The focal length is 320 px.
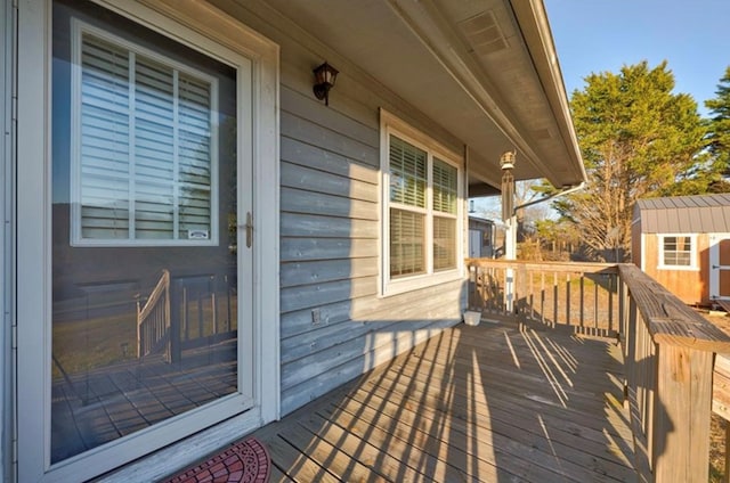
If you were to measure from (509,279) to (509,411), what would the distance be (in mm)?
3480

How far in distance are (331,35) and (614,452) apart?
9.47 feet

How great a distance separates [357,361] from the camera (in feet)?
8.25

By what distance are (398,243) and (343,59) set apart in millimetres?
1620

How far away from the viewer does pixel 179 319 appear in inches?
61.7

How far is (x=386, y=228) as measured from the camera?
2.83 m

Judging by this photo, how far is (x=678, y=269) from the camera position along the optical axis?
7719 millimetres

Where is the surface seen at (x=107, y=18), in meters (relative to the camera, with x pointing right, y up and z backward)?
(-1.06, 0.92, -1.33)

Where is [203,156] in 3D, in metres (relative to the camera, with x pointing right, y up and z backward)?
(-0.83, 0.43, -1.64)

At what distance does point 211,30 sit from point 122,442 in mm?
1958

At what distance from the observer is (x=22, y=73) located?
1.11 metres

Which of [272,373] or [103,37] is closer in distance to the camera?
[103,37]

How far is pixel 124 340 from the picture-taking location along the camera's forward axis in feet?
4.52

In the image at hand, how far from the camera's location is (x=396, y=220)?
3086 millimetres

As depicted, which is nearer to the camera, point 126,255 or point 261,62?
point 126,255

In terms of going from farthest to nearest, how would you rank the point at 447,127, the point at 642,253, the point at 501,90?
the point at 642,253, the point at 447,127, the point at 501,90

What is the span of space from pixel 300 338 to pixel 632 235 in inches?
475

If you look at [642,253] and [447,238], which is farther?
[642,253]

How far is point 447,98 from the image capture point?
298cm

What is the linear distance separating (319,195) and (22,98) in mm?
1406

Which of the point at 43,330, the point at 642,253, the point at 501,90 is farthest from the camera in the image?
the point at 642,253

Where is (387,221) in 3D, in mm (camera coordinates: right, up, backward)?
(198, 178, -2850)

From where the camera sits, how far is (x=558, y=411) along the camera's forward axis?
203 cm
